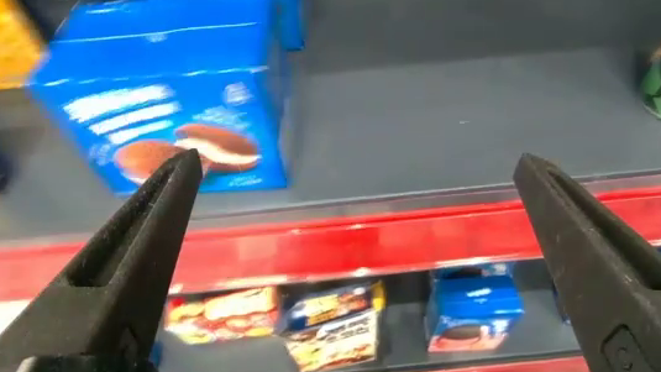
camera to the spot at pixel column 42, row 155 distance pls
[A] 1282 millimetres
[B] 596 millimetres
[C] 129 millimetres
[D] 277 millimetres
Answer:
D
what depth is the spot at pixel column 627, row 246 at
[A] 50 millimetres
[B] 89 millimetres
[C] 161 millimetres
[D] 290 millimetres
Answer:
B
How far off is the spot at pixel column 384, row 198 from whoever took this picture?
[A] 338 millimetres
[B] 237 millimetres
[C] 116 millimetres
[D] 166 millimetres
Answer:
B
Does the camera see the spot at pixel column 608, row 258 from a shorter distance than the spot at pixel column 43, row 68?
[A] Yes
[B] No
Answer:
A
